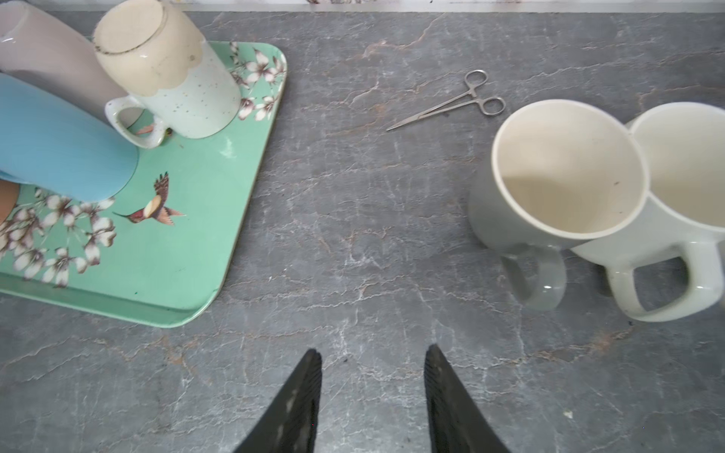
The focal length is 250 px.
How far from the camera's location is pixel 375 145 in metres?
0.277

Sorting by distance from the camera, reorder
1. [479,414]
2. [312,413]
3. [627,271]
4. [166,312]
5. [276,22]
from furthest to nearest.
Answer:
[276,22] > [166,312] > [627,271] > [312,413] > [479,414]

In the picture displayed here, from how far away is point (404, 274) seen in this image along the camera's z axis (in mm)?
234

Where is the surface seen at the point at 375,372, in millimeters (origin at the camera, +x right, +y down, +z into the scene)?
(4, 120, 213)

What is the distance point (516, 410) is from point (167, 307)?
312 millimetres

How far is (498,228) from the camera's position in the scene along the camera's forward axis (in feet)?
0.552

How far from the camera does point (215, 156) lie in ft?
0.946

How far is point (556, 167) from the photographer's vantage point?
0.628 feet

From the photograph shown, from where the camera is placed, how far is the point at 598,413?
190mm

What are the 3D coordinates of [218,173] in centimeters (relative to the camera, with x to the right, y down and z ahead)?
(-16.7, -4.5, 28.1)

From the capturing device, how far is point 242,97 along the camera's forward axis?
310 millimetres

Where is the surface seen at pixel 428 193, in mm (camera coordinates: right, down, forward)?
(58, -22, 255)

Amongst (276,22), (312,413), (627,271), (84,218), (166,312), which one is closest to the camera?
(312,413)

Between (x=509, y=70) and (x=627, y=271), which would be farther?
(x=509, y=70)

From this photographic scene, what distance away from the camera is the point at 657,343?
0.199 metres

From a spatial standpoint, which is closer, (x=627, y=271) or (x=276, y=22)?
(x=627, y=271)

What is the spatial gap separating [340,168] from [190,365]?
21.9 centimetres

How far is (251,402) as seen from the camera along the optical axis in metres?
0.215

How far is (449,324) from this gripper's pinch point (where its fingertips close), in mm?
145

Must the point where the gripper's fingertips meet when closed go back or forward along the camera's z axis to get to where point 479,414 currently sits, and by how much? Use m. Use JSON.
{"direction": "back", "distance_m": 0.033}

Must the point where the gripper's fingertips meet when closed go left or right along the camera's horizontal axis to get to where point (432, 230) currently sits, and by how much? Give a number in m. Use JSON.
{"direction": "right", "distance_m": 0.059}

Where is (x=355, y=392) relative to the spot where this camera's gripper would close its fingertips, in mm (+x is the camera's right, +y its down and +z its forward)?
(-11, 83, 115)

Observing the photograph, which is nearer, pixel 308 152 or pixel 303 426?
pixel 303 426

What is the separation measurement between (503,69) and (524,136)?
164mm

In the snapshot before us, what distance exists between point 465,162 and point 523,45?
162 mm

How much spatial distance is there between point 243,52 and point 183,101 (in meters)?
0.115

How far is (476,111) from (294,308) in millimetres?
264
